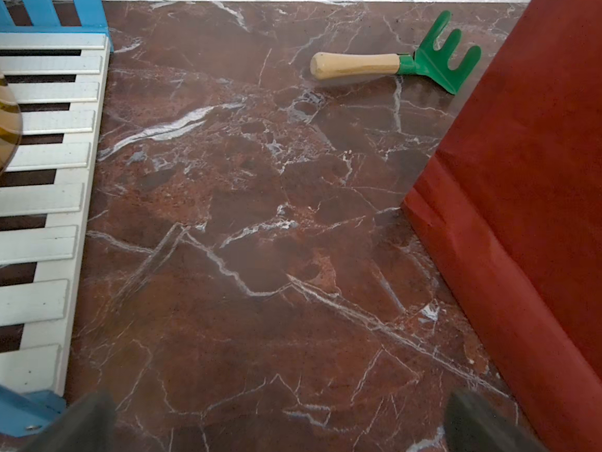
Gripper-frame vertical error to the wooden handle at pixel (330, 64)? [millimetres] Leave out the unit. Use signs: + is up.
56

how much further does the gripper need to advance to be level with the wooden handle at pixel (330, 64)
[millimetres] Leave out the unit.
271

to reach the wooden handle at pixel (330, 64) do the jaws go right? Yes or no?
yes

